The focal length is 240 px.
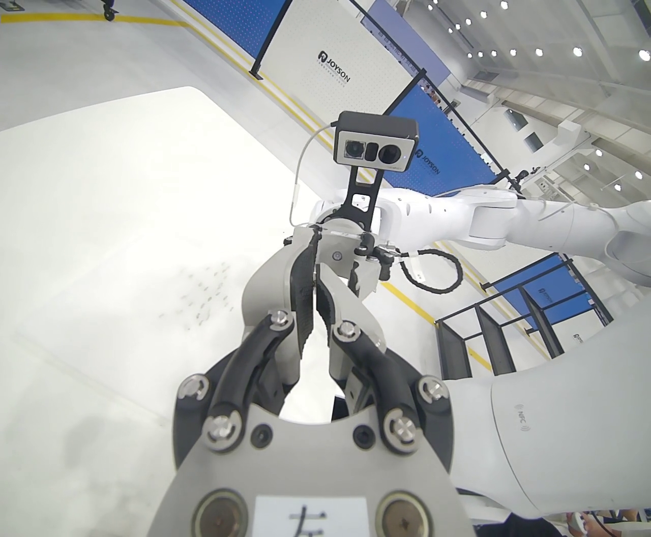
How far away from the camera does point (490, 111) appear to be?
515.3 centimetres

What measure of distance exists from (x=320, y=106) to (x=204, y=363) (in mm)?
3233

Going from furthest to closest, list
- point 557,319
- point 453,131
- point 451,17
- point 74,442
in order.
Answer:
point 451,17, point 557,319, point 453,131, point 74,442

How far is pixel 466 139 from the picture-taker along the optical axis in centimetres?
271.4

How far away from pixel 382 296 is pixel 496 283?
2901mm

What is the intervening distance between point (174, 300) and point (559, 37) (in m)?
6.898

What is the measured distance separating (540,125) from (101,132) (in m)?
7.231

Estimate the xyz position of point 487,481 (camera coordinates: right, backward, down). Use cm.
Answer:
(26.1, -34.4, 32.7)

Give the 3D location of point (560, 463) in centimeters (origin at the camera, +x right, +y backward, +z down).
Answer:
(32.2, -28.2, 25.7)

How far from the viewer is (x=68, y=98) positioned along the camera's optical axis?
44.18 inches

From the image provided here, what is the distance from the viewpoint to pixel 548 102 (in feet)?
15.379

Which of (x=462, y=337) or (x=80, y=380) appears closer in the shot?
(x=80, y=380)

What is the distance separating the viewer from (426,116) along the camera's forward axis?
2.626 meters

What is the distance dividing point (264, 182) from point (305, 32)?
2851 millimetres

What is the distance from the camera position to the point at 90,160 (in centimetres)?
32.6

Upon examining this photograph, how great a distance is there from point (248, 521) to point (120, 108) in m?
0.596

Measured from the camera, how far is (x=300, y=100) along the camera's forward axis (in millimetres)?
2811

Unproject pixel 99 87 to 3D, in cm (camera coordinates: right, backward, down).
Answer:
(-126.5, -128.4, -105.5)

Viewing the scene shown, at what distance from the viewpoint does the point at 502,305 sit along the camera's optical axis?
3972 millimetres

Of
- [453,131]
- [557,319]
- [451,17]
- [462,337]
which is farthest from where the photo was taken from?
[451,17]

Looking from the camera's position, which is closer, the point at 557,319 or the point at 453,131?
the point at 453,131

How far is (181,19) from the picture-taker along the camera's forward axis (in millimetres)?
2329

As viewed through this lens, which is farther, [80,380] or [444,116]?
[444,116]
